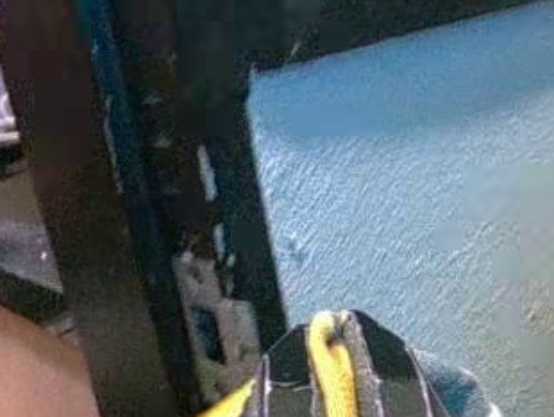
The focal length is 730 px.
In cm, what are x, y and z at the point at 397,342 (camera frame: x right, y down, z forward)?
(1.6, 1.8, 9.8)

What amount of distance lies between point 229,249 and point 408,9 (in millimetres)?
133

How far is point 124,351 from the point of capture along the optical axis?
0.31 meters

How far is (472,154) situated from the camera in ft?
1.17

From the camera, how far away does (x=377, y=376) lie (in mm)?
88

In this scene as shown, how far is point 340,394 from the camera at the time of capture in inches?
3.38

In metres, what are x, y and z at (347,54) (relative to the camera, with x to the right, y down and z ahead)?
(0.027, -0.059, 0.286)

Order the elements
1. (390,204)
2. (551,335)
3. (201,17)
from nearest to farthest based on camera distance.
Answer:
1. (201,17)
2. (390,204)
3. (551,335)

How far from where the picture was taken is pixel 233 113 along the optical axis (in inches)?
9.80

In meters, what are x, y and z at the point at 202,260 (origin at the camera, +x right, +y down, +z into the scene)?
(-0.027, 0.019, 0.263)

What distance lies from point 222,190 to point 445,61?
14.0cm

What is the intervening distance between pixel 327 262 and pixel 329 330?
18.7cm

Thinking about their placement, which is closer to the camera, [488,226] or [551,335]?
[488,226]

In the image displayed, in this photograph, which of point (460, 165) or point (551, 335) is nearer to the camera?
point (460, 165)

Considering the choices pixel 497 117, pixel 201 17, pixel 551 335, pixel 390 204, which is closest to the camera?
pixel 201 17

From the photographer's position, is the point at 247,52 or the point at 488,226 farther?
the point at 488,226

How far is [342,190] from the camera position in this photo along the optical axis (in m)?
0.29

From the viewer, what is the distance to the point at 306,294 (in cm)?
28.0

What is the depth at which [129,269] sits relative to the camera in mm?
281

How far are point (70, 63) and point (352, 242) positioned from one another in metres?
0.13

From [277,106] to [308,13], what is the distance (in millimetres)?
36

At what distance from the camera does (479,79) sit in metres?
0.35
